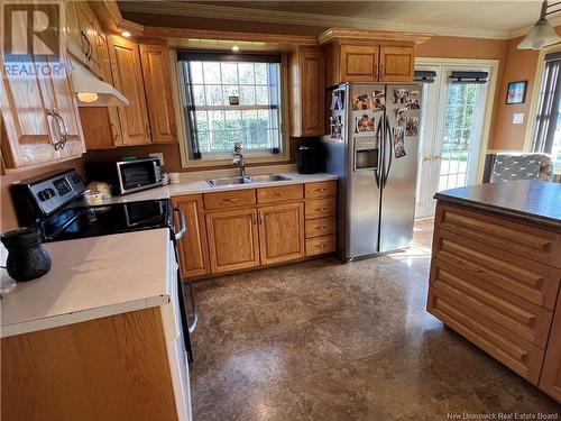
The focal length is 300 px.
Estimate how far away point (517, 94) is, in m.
3.98
